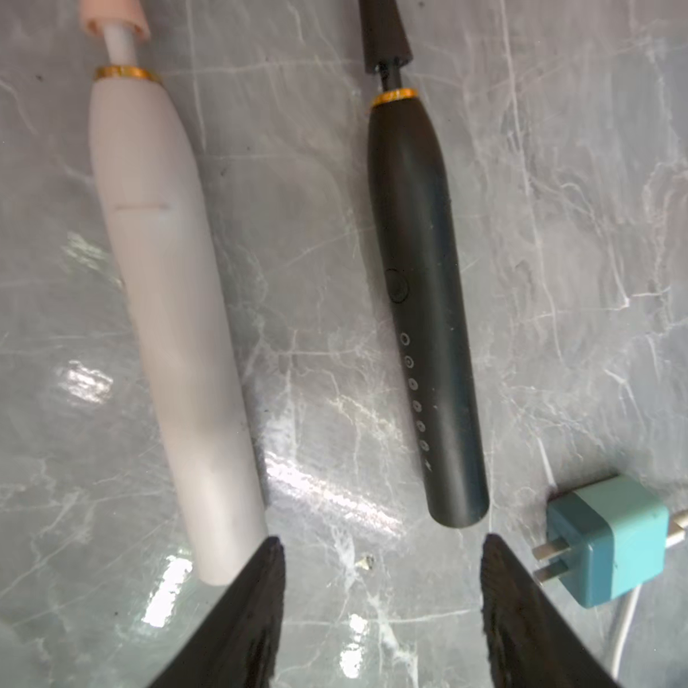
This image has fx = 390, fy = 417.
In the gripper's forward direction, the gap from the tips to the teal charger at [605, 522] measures 2.0 in.
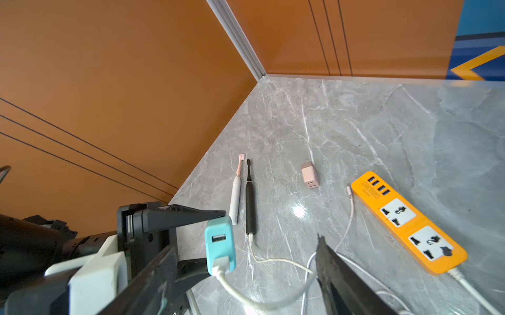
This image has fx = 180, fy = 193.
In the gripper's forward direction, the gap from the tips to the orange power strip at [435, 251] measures 4.1 in.
